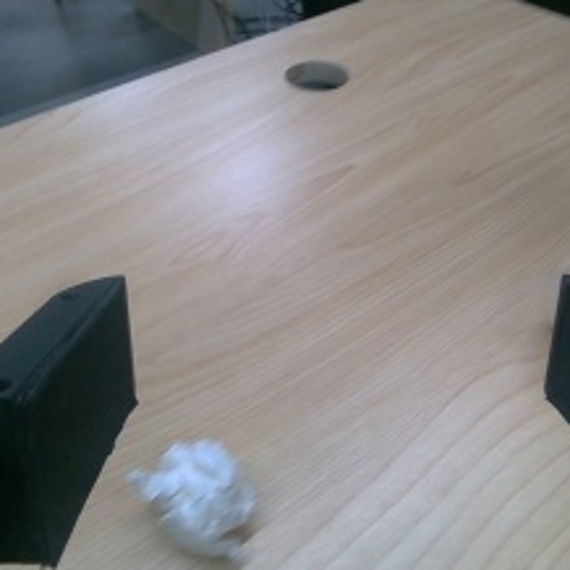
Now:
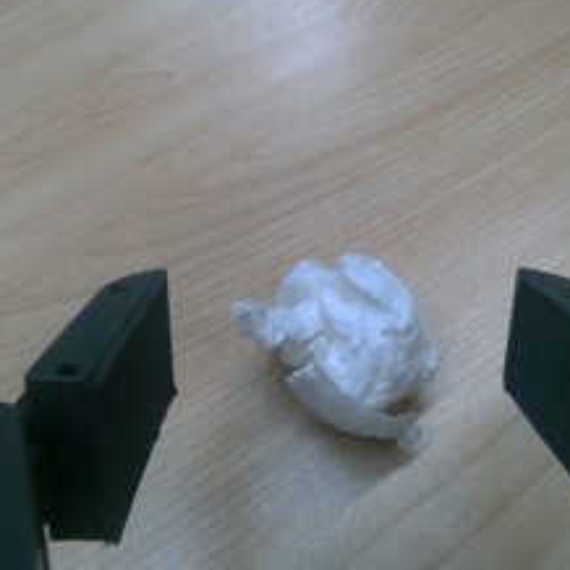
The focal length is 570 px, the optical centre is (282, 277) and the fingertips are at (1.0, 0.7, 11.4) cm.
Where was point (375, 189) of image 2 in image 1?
[233, 387]
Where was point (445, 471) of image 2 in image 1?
out of view
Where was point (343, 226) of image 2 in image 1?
[210, 412]
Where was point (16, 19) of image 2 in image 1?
out of view
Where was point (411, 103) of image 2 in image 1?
[262, 324]
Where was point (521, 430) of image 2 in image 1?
[305, 550]
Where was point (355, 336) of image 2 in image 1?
[199, 492]
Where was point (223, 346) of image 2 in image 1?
[122, 499]
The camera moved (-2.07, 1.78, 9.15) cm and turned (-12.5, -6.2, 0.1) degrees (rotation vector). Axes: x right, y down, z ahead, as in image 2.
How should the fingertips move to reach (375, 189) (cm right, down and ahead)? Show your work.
Same point in image 1: (233, 387)
Lens distortion: small
Corrected for the turn = (233, 387) rotated by (12.5, 6.2, -0.1) degrees = (295, 261)
Disparity in x = 295 − 375 = -80 px
Pixels from centre = 295 − 282 = 13 px
Depth = (focal length × move right − pixels from centre × move ahead) ÷ disparity = (570 × (-2.07) − 13 × 9.15) ÷ (-80) = (-1179.9 − 118.95) ÷ (-80) = -1298.85 ÷ (-80) = 16.2 cm
Right of the camera = (x − centre x) × depth ÷ focal length = (375 − 282) × 16.2 ÷ 570 = 2.6 cm
Down from the camera = (y − centre y) × depth ÷ focal length = (189 − 277) × 16.2 ÷ 570 = -2.5 cm
Offset = (right, down, depth) − fingertips = (2.6, -2.5, 16.2) − (1.0, 0.7, 11.4) = (1.6, -3.2, 4.8) cm
Between the fingers? no
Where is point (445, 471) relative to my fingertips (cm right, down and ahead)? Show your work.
Same point in image 1: out of view, so can't triangulate
Depth by eye ≈ 12.0 cm
Right of the camera = (x − centre x) × depth ÷ focal length = (445 − 282) × 12.0 ÷ 570 = 3.4 cm
Down from the camera = (y − centre y) × depth ÷ focal length = (471 − 277) × 12.0 ÷ 570 = 4.1 cm
Offset = (right, down, depth) − fingertips = (3.4, 4.1, 12.0) − (1.0, 0.7, 11.4) = (2.4, 3.4, 0.6) cm
Between the fingers? no
